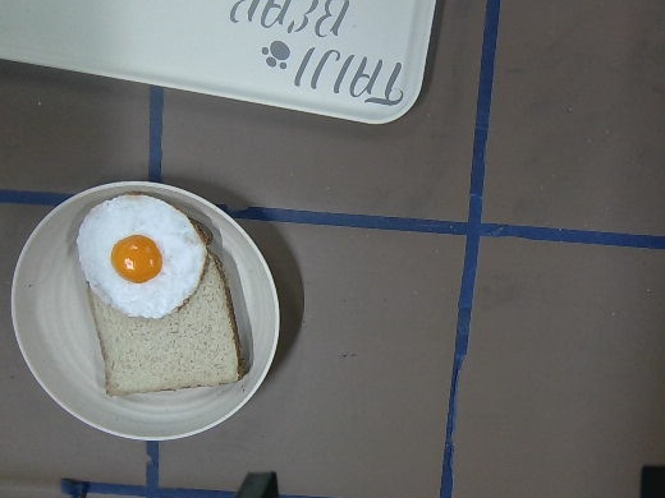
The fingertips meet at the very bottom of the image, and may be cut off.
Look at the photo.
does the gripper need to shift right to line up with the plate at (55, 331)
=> No.
